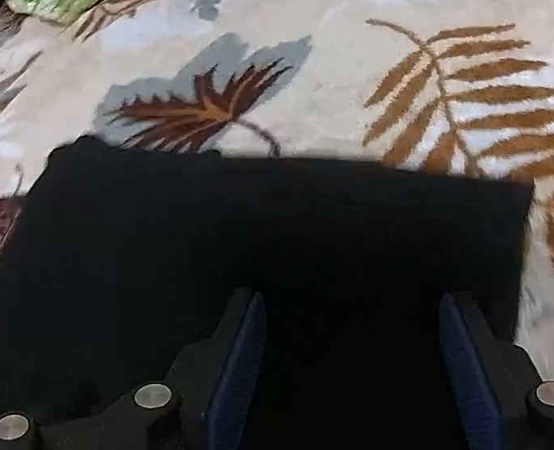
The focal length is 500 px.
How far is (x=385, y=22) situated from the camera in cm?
26.4

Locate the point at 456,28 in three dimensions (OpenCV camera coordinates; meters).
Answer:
(0.096, -0.107, 0.243)

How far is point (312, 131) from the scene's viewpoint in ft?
0.785

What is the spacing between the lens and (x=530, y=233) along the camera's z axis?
6.76 inches

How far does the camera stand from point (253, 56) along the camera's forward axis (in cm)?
28.9

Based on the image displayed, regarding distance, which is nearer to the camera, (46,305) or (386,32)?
(46,305)

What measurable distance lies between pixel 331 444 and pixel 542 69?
19.8 cm

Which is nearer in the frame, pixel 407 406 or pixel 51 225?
pixel 407 406

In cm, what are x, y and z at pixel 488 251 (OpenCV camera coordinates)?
(5.7, 0.8, 12.6)

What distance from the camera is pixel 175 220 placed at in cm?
16.2

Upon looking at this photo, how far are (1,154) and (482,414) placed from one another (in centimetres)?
36.1

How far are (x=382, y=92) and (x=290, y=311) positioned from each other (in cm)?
14.4

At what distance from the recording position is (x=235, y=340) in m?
0.101

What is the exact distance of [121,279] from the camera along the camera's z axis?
16.3cm

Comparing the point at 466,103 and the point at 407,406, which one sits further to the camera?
the point at 466,103

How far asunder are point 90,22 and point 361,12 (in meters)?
0.256

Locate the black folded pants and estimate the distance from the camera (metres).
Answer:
(258, 232), 0.148 metres

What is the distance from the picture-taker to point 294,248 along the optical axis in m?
0.142
